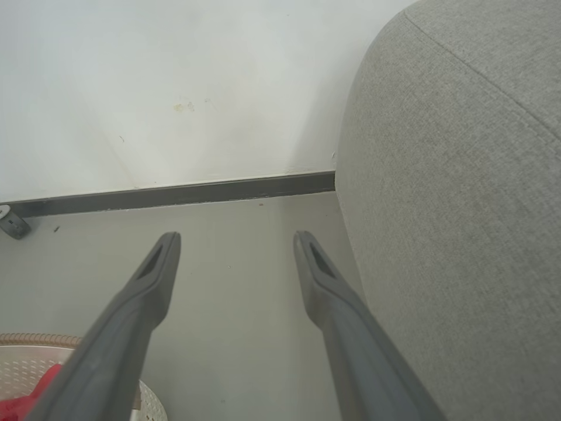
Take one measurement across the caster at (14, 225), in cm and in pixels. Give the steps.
Physical size ≈ 5.7 cm
Endpoints: (5, 216), (24, 236)
Size in the image = √((24 - 5)² + (236 - 216)²) = 28 px
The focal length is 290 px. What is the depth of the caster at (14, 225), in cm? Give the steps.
Depth = focal length · physical size / size in the image = 290 · 5.7 / 28 = 59.0 cm
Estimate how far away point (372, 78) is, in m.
0.262
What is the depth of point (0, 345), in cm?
29.3
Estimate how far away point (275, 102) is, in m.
0.432
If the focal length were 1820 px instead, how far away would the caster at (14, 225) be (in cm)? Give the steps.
Depth = focal length · physical size / size in the image = 1820 · 5.7 / 28 = 370.5 cm
